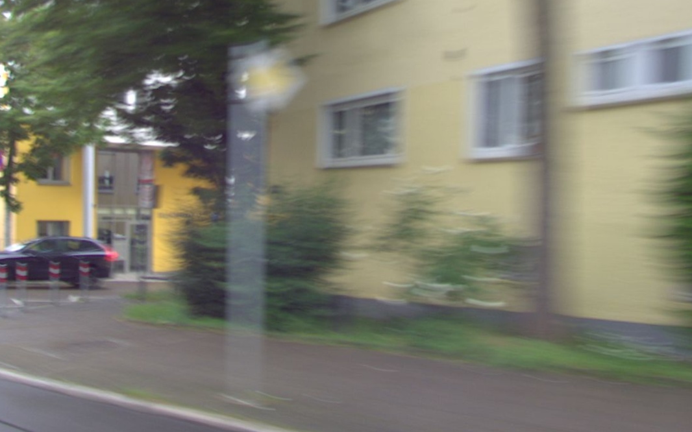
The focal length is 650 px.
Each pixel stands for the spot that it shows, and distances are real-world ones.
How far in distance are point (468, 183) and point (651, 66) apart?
2.96 metres

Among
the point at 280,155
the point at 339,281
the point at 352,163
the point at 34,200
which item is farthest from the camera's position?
the point at 34,200

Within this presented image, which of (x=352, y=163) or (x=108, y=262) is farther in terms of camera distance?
(x=108, y=262)

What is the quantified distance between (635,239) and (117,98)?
1077 cm

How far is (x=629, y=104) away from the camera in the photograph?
8.71 m

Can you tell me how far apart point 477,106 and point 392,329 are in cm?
364

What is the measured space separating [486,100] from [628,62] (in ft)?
7.37

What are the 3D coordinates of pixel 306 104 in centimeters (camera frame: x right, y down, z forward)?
(-87, -231, 1391)

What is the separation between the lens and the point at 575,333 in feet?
24.4

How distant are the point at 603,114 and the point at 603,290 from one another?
86.1 inches

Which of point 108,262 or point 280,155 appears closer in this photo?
point 280,155

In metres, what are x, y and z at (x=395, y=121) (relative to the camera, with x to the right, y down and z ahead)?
(0.88, -1.74, 12.56)

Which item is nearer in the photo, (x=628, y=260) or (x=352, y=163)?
(x=628, y=260)

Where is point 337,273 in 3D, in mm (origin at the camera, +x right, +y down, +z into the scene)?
(-135, 749, 8730)

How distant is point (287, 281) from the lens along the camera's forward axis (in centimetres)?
881

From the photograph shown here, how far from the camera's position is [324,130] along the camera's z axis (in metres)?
13.5

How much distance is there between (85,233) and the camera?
2642 cm

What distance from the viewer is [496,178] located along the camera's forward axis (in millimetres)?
10175

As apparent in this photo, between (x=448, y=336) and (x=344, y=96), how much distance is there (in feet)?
21.1

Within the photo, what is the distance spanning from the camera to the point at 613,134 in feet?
29.0

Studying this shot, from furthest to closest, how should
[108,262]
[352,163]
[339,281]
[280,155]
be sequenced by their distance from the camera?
[108,262] > [280,155] > [352,163] > [339,281]

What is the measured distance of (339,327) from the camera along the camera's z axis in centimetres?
982

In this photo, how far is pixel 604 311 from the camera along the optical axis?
8.85m
